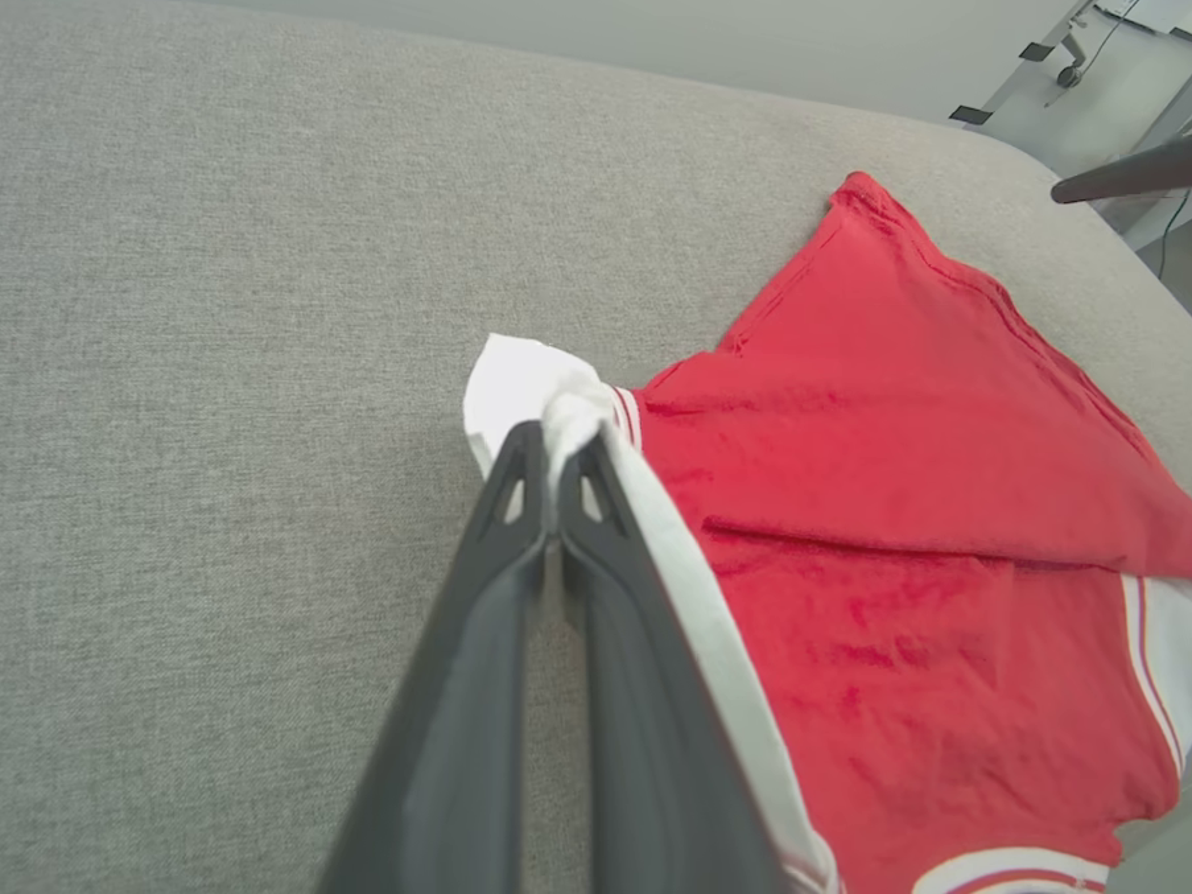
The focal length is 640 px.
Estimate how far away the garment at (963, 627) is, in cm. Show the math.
Real size ≈ 25.1 cm
Edges: (691, 357), (1153, 817)
Apparent size = √((1153 - 691)² + (817 - 357)²) = 652 px
Depth = focal length × real size / apparent size = 640 × 25.1 / 652 = 24.6 cm
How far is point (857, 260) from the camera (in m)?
0.354
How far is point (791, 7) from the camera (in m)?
0.646
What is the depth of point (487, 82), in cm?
37.2
